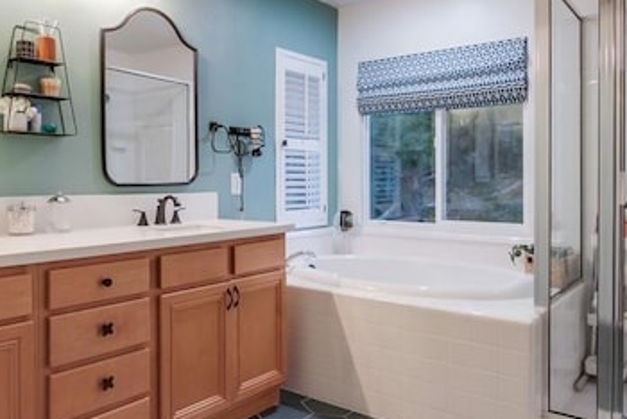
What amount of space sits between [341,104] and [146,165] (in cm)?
188

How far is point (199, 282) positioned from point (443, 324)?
3.52ft

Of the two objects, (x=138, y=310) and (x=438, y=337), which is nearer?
(x=138, y=310)

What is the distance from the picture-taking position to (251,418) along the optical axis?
102 inches

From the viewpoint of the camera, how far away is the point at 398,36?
385cm

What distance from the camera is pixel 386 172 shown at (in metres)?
4.08

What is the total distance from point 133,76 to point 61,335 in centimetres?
139

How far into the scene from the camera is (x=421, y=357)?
250 cm

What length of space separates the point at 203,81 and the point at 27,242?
4.92 ft

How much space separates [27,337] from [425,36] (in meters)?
3.11

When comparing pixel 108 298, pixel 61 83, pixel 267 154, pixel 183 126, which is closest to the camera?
pixel 108 298

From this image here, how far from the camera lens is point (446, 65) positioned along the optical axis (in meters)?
3.65

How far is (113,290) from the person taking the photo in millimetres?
1893

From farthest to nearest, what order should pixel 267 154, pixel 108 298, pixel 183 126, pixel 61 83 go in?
pixel 267 154, pixel 183 126, pixel 61 83, pixel 108 298

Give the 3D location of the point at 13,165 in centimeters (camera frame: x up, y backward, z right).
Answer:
(18, -216, -125)

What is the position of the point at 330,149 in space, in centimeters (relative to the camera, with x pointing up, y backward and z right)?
(46, -411, 12)

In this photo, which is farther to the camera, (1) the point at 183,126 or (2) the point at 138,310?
(1) the point at 183,126

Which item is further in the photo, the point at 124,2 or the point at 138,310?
the point at 124,2

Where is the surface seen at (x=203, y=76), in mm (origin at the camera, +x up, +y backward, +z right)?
(763, -3028, -635)

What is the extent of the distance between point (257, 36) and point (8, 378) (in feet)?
8.08

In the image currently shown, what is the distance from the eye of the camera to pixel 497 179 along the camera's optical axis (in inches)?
142

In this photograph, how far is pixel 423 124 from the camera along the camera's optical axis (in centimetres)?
388

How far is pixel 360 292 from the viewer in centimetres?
273
